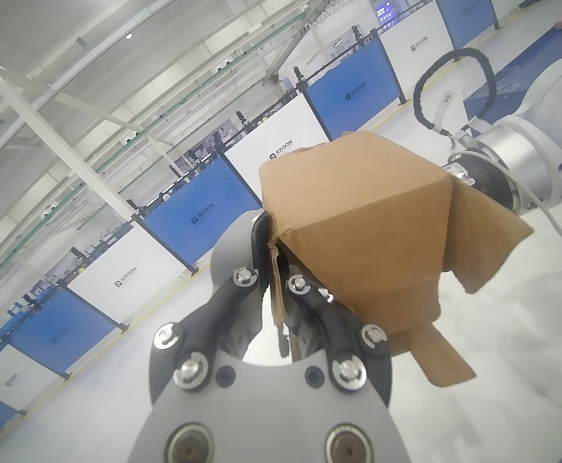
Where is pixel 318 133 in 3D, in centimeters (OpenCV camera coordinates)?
(71.7, -152.7, 323.4)

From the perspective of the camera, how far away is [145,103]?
407.2 centimetres

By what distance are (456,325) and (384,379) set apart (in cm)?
35.8

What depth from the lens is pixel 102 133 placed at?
13.003ft

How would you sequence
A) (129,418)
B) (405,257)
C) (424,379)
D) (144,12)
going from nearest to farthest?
1. (405,257)
2. (424,379)
3. (129,418)
4. (144,12)

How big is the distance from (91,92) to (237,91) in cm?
279.2

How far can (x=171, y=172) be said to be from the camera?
14.769ft

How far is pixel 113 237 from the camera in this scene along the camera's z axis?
10.655ft

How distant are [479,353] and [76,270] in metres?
4.538

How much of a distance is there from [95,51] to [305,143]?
11.507 feet

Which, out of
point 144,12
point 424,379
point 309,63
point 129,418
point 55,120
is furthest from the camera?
point 309,63

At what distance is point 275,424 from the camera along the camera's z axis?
4.8cm

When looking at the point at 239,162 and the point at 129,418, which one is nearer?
the point at 129,418

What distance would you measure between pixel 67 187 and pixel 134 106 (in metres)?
2.002

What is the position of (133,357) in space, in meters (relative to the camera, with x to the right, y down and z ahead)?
(-1.694, 1.540, 2.439)

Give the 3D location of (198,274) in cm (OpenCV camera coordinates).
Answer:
(-116.0, 67.6, 324.8)

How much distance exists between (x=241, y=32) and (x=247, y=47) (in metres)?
0.278

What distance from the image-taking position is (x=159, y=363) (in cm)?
6.2

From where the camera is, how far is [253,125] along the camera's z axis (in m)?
3.202

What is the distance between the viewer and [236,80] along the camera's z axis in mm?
4490

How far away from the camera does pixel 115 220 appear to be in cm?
407.9

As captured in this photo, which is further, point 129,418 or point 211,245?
point 211,245

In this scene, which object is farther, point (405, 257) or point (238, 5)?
point (238, 5)
